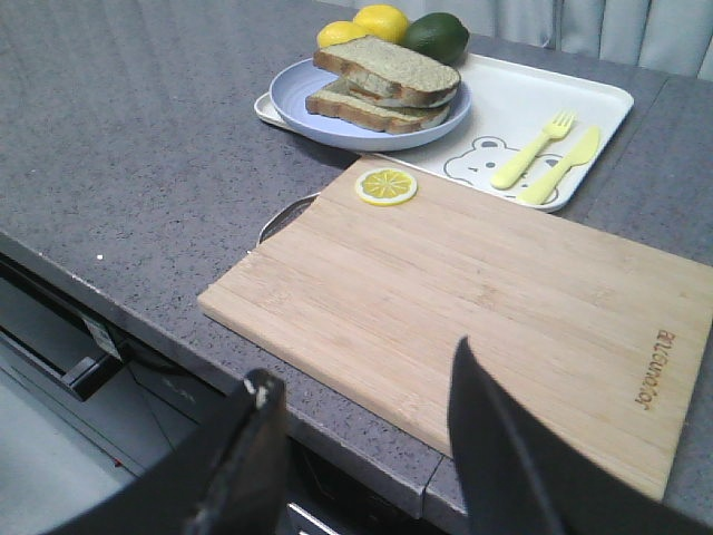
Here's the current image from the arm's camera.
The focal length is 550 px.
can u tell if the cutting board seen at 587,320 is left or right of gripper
right
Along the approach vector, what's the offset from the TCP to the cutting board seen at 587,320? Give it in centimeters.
25.2 cm
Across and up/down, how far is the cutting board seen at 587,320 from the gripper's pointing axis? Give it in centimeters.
16.1 cm right and 10.9 cm down
